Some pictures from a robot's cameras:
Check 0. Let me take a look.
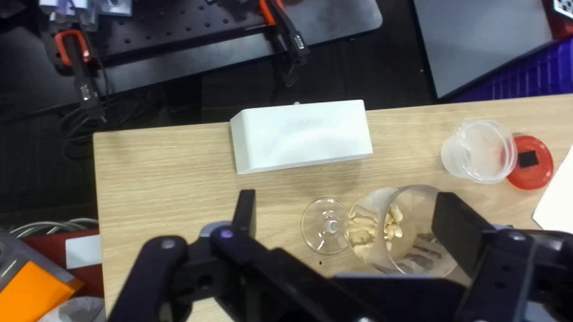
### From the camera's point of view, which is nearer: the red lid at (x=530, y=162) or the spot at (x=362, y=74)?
the red lid at (x=530, y=162)

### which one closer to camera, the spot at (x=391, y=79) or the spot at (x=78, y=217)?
the spot at (x=78, y=217)

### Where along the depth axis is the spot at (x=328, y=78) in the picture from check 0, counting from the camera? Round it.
137 cm

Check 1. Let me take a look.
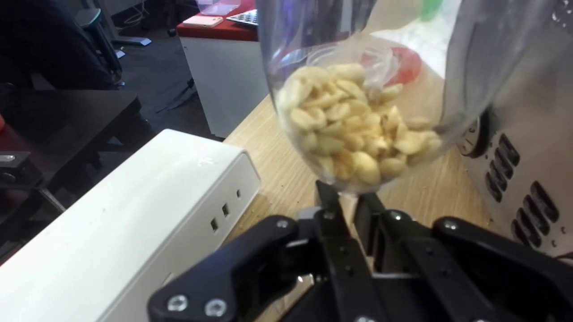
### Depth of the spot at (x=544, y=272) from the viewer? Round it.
10 cm

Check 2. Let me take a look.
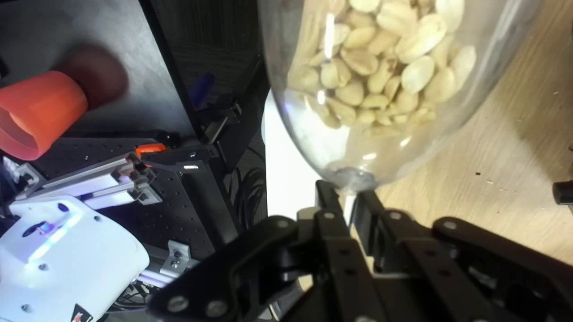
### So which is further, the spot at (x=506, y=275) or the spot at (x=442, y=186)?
the spot at (x=442, y=186)

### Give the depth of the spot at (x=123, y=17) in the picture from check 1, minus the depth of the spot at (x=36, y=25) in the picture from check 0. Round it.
231 cm

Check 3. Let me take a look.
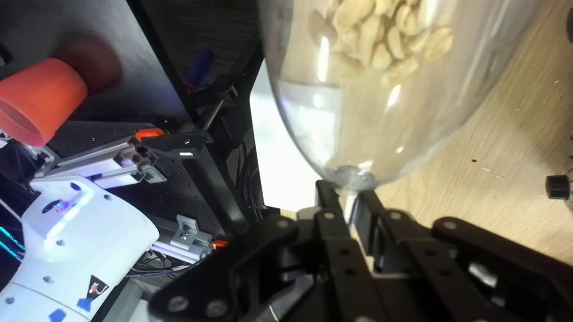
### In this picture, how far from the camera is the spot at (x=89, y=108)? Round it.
43 cm

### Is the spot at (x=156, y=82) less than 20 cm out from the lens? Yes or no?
no

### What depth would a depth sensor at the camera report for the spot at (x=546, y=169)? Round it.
32 cm

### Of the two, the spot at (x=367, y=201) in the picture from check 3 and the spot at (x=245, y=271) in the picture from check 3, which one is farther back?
the spot at (x=367, y=201) in the picture from check 3

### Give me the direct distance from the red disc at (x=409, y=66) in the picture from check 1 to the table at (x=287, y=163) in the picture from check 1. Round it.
19 cm

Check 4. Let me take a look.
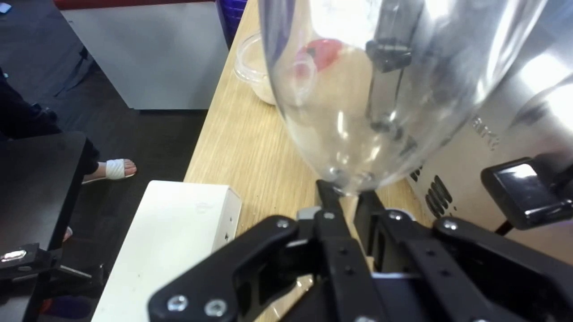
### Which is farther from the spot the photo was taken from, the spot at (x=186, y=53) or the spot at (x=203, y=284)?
the spot at (x=186, y=53)

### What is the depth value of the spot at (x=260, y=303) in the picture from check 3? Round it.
11 cm

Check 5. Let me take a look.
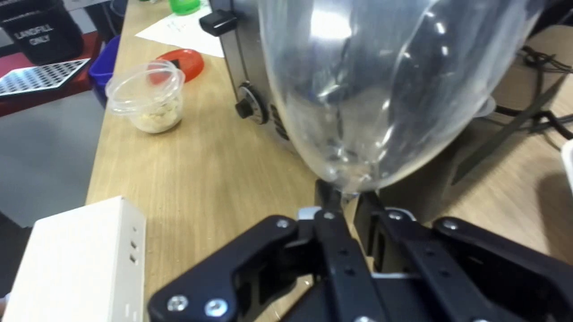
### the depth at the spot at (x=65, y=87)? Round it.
102 cm

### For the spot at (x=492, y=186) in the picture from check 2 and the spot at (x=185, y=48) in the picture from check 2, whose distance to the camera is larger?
the spot at (x=185, y=48) in the picture from check 2

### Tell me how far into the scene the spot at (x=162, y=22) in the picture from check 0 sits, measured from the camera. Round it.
42 cm

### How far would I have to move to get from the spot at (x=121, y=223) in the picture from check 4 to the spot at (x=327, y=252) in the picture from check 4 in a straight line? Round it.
132 cm

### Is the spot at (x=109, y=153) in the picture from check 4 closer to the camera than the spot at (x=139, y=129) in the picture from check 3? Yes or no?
no

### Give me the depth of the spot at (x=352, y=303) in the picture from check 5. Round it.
7 cm

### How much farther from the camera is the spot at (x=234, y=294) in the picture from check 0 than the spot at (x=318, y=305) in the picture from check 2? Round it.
3 cm

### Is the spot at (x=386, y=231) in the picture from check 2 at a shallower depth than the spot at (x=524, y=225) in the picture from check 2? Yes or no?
yes

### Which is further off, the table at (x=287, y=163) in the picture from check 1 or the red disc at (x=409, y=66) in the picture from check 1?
the table

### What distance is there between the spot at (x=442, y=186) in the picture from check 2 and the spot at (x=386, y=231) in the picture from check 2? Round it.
29 cm

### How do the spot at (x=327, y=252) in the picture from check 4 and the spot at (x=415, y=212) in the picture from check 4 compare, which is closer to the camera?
the spot at (x=327, y=252) in the picture from check 4

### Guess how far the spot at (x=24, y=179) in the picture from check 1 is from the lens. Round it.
23 cm

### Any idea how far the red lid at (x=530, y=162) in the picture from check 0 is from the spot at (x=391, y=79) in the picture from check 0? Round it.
95 cm

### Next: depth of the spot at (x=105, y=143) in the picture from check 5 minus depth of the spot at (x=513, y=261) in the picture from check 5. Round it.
33 cm

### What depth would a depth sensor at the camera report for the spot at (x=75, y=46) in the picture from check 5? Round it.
113 cm

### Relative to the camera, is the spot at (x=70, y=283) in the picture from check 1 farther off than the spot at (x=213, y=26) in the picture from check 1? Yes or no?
no

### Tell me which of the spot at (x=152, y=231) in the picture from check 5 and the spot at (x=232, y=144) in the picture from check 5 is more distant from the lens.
the spot at (x=232, y=144) in the picture from check 5

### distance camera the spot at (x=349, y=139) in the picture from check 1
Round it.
12 cm

